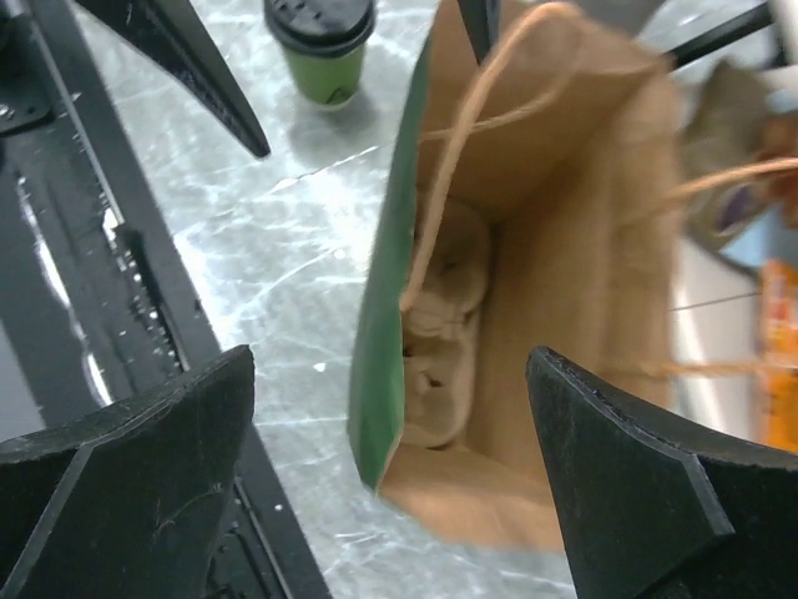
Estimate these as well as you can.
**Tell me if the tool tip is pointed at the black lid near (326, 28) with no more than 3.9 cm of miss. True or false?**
false

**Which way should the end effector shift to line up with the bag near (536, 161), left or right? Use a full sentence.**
To bring the tool in line with the bag near (536, 161), nudge it right.

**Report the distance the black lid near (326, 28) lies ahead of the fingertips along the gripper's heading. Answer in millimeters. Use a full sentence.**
To be level with the black lid near (326, 28), the gripper must still advance 318 mm.

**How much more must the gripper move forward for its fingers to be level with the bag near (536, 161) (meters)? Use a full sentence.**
The approach depth from the fingertips to the bag near (536, 161) is about 0.205 m.

